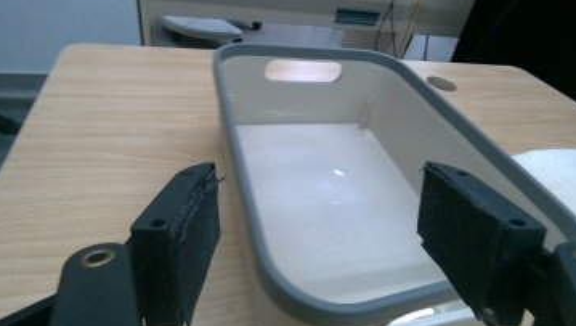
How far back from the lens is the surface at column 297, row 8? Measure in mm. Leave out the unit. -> 1461
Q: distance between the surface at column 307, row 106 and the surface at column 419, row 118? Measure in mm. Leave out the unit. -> 118
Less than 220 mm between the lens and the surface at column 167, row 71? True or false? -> False
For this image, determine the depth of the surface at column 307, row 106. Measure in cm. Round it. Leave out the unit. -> 38
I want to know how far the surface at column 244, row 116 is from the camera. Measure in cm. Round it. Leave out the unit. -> 37
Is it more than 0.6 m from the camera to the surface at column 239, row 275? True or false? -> False
